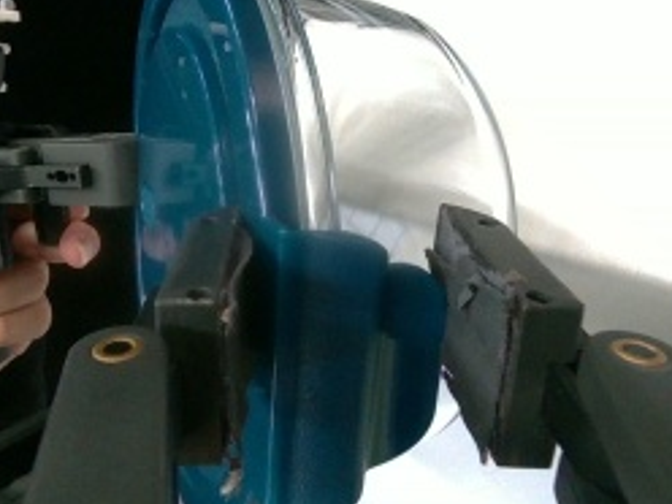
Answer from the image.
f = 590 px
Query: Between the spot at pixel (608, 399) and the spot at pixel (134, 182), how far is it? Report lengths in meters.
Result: 0.20 m
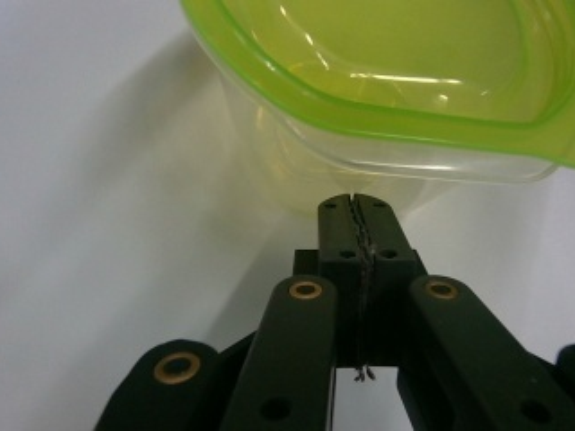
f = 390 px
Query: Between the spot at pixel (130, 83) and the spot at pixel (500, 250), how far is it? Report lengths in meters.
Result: 0.15 m
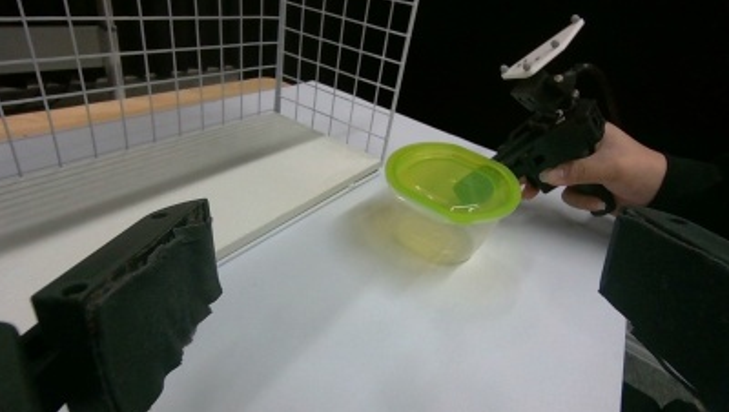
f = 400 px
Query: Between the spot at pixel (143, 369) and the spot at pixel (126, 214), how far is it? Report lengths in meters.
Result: 0.24 m
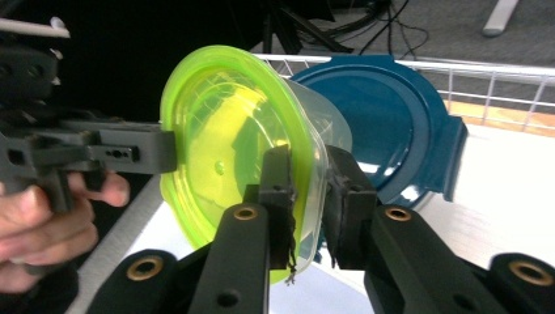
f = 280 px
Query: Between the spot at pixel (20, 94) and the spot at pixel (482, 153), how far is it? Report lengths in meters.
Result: 0.49 m
